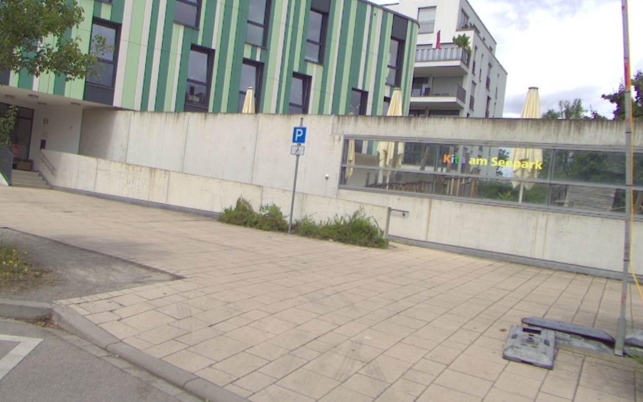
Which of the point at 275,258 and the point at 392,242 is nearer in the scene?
the point at 275,258

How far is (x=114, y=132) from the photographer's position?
2033 cm

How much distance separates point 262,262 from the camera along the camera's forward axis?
28.0 feet

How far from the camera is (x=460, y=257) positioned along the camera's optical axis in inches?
487

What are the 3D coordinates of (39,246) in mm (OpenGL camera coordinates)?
(-4389, -685, -7683)

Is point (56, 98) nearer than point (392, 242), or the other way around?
point (392, 242)

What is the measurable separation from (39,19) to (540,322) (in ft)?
22.7

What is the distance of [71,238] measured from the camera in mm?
8683

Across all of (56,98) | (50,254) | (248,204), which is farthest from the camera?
(56,98)

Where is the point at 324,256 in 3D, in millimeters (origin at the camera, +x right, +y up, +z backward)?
(44, -1039, -10042)

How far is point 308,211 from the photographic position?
13860mm

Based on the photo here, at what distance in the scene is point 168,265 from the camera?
7321 millimetres

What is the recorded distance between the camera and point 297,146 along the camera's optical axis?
13.6m

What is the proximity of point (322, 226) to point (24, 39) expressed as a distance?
28.2ft

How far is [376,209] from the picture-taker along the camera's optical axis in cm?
1293

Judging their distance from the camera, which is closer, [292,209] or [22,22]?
[22,22]

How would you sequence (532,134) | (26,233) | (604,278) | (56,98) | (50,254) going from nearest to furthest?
(50,254) < (26,233) < (604,278) < (532,134) < (56,98)

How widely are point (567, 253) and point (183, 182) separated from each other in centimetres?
1082

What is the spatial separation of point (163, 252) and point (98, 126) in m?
14.9

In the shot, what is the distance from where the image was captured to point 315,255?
10.0 metres

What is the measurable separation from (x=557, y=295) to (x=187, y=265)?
5.90 metres

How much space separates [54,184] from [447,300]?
17.6 metres

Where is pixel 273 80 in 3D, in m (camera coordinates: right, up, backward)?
(-2.31, 5.56, -24.51)
